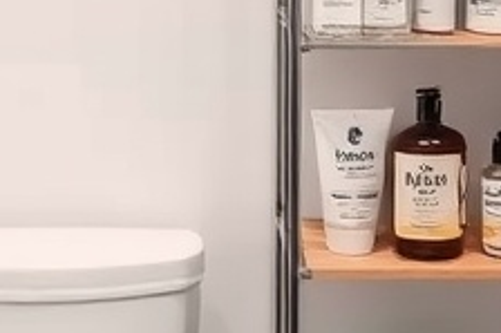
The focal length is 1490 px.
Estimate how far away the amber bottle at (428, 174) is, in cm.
176.8
